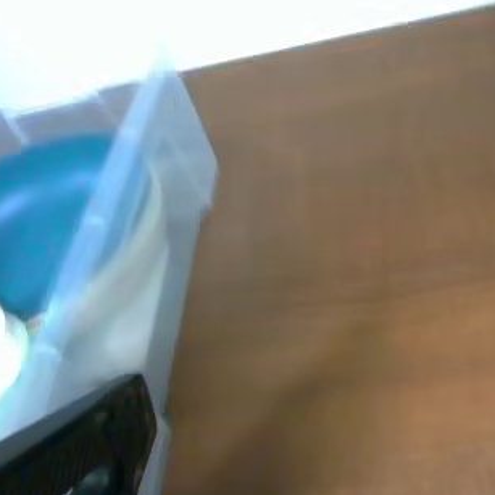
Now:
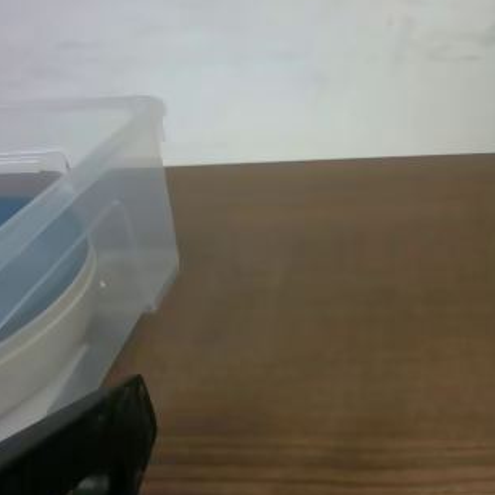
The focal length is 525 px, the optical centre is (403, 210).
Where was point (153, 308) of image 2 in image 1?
[209, 205]
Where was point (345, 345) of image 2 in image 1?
[367, 211]
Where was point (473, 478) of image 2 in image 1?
[472, 293]
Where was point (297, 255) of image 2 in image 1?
[314, 140]
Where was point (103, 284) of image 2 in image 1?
[170, 194]
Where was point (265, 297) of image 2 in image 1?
[296, 181]
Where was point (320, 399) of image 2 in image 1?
[355, 254]
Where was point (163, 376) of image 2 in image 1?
[234, 254]
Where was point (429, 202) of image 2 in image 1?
[421, 70]
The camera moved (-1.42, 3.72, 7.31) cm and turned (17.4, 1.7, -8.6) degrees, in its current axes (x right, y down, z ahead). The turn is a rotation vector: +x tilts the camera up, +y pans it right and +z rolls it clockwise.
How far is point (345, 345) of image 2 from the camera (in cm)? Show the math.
Match in image 1: (367, 211)
Lens distortion: small
Corrected for the turn = (367, 211) rotated by (-17.4, -1.7, 8.6) degrees = (337, 368)
Disparity in y = 368 - 345 = 23 px
Pixels from centre = 368 - 210 = 158 px
Depth = (focal length * move down - pixels from centre * move ahead) / disparity = (525 * 3.72 - 158 * 7.31) / 23 = (1953 - 1154.98) / 23 = 798.02 / 23 = 34.7 cm
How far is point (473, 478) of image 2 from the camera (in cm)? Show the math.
Match in image 1: (472, 293)
Lens distortion: small
Corrected for the turn = (472, 293) rotated by (-17.4, -1.7, 8.6) degrees = (435, 479)
Disparity in x = 435 - 473 = -38 px
Pixels from centre = 435 - 403 = 32 px
Depth = (focal length * move right - pixels from centre * move ahead) / disparity = (525 * (-1.42) - 32 * 7.31) / (-38) = (-745.5 - 233.92) / (-38) = -979.42 / (-38) = 25.8 cm
